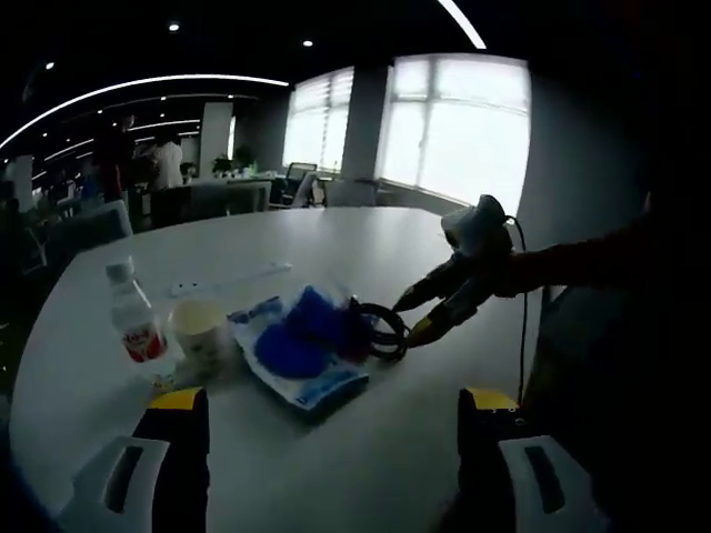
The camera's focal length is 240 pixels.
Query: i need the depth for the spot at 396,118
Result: ~244.0 cm
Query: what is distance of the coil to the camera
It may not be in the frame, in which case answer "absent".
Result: ~39.0 cm
